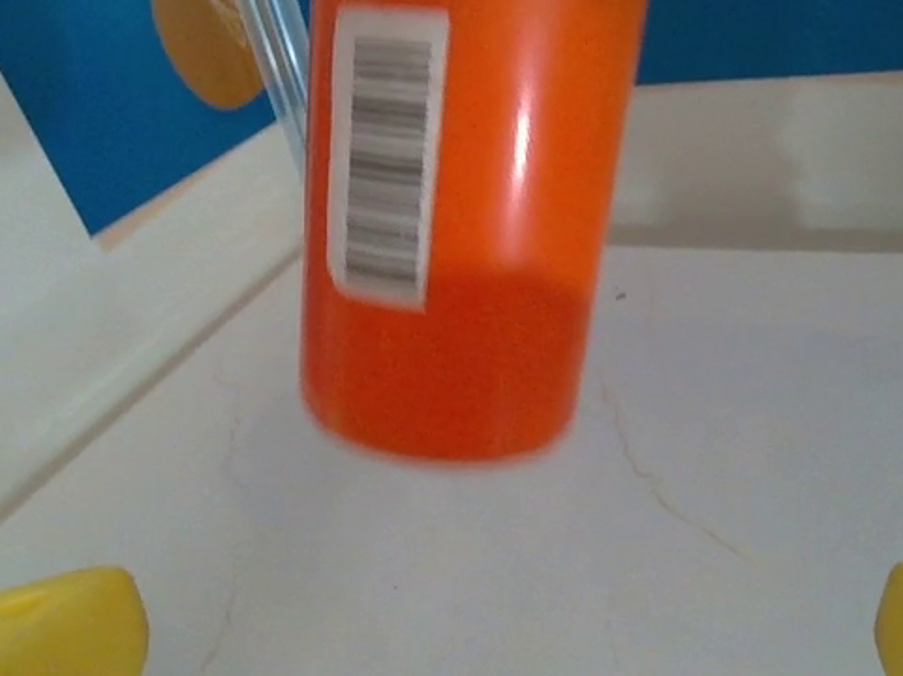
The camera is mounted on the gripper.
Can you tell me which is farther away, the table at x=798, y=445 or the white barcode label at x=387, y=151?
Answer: The table
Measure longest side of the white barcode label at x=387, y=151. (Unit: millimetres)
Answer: 41 mm
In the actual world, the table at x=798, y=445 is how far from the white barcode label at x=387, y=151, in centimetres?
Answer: 38.7 cm
